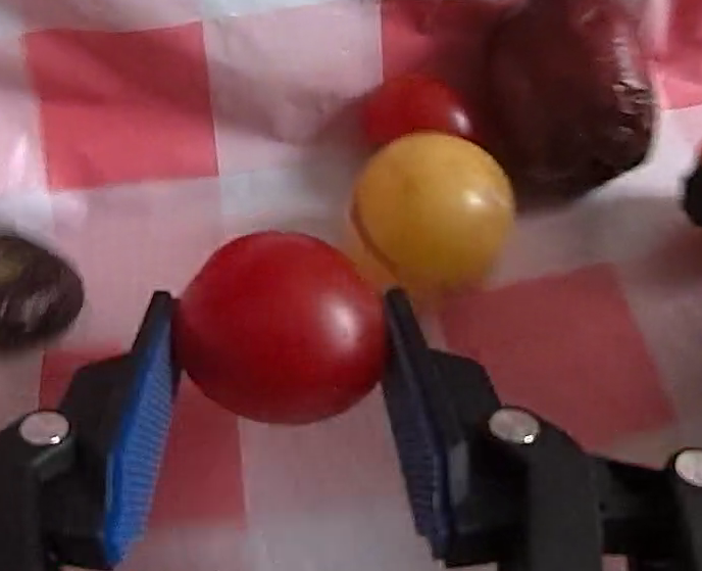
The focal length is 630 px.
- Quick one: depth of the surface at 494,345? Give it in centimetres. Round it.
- Approximately 17 cm.
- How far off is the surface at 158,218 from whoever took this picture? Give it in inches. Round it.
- 7 in, roughly.
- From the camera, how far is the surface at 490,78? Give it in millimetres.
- That's 184 mm.
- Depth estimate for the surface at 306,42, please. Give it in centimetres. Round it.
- The camera is 18 cm from the surface at 306,42.
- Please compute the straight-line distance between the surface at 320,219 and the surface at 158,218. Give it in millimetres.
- Close to 51 mm.
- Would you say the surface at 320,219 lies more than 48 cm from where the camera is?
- Nope.
